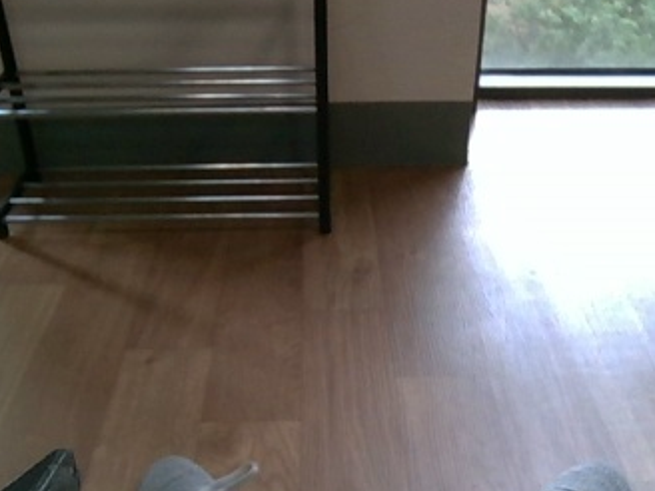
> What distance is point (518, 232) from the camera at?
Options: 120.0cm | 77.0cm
120.0cm
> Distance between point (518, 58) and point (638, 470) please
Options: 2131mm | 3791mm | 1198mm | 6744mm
1198mm
